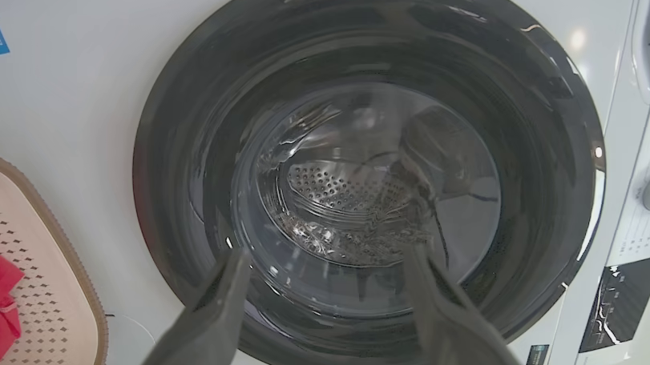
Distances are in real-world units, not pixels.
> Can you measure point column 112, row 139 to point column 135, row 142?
Best guess: 41 mm.
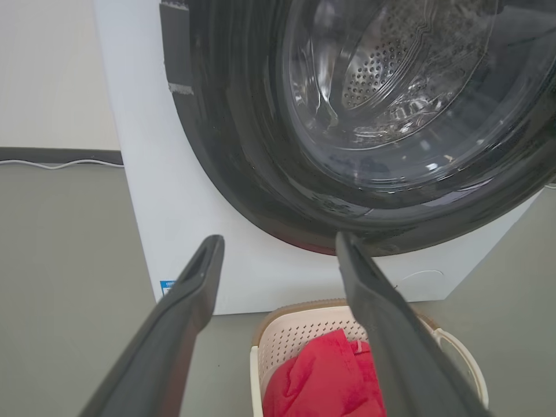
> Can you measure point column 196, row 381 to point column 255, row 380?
Best guess: 163 mm.
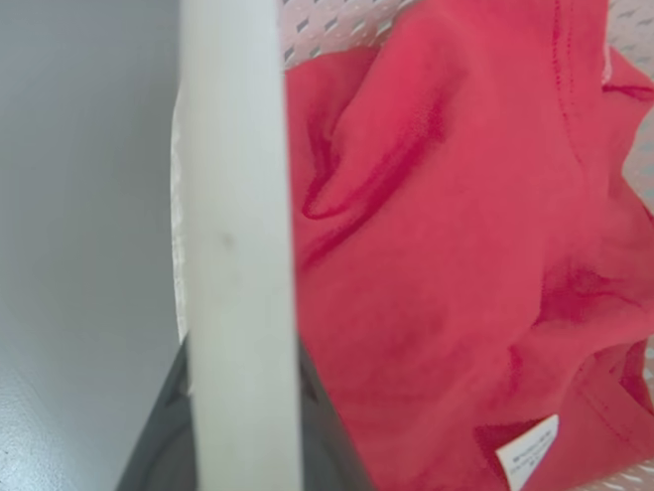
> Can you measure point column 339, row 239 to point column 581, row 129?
Best guess: 100 mm.
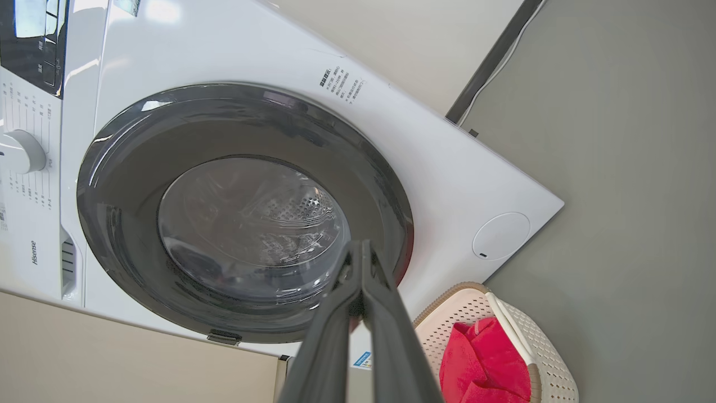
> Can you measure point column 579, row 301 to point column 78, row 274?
Best guess: 758 mm.
